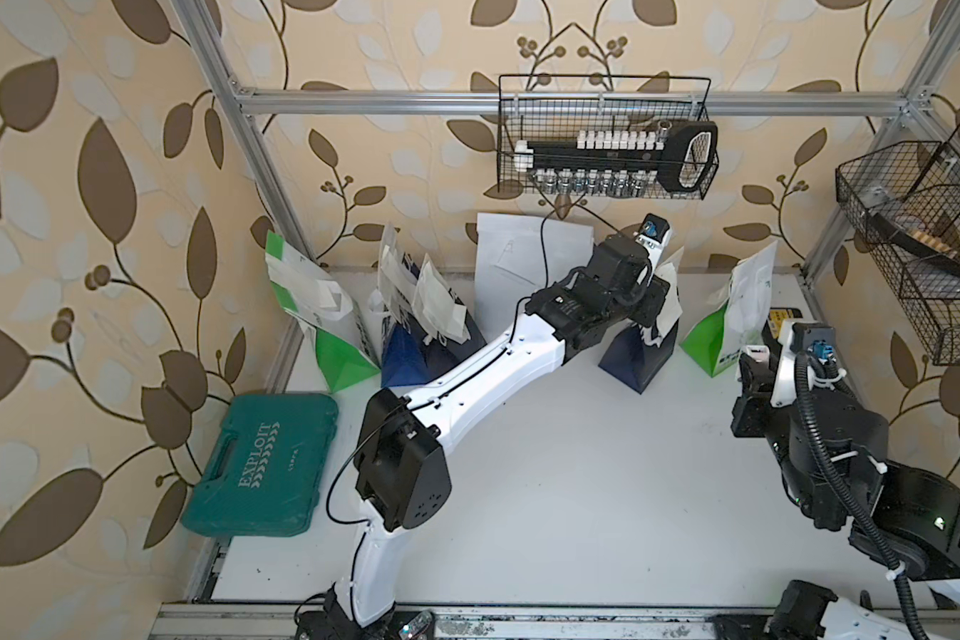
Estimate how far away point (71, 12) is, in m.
0.633
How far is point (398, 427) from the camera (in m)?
0.560
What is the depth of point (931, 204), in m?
0.858
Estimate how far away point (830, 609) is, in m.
0.642
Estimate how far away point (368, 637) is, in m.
0.657
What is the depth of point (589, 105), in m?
0.921
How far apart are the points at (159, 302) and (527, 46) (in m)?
0.703
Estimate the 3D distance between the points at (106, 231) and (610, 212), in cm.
86.5
